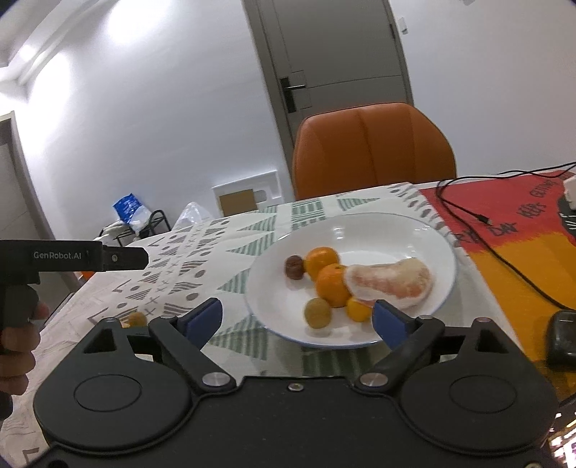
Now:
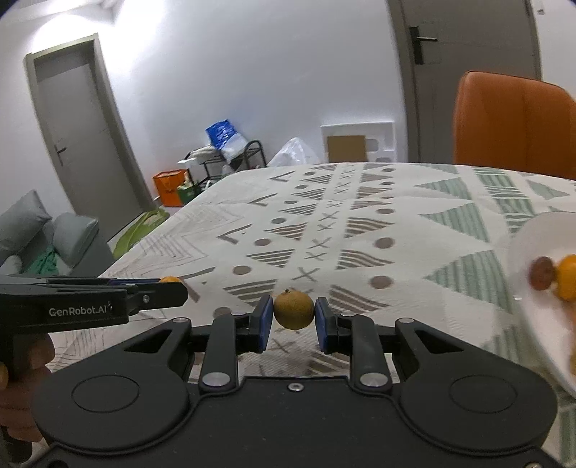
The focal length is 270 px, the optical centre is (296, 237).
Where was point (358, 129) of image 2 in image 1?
[246, 184]
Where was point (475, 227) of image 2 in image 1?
[264, 249]
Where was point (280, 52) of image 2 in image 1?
[170, 123]
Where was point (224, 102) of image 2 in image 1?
[127, 177]
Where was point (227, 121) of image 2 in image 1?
[131, 195]
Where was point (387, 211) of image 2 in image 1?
[206, 253]
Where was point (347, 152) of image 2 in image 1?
[239, 207]
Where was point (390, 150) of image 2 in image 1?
[277, 197]
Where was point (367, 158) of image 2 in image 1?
[258, 209]
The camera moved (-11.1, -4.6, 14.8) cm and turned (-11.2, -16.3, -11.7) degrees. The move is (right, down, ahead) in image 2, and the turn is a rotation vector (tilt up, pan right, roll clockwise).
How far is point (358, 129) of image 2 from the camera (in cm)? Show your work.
Match in image 1: (246, 184)
Lens distortion: too large to triangulate
Depth by eye ≈ 148.9 cm
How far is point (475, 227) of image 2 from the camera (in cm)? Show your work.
Match in image 1: (264, 249)
Lens distortion: too large to triangulate
Depth by eye ≈ 22.7 cm
